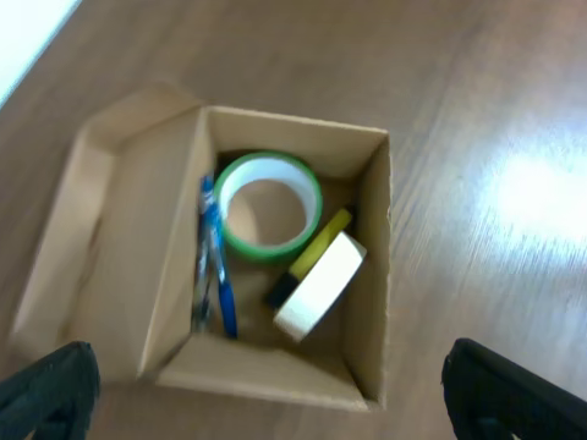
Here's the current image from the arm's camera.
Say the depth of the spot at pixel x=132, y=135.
388 mm
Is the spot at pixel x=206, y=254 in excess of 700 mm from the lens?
nope
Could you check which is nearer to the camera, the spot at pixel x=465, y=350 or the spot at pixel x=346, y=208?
the spot at pixel x=465, y=350
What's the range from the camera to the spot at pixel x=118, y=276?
313 mm
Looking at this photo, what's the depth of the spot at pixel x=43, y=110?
391 mm
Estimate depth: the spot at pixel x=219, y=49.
425 mm
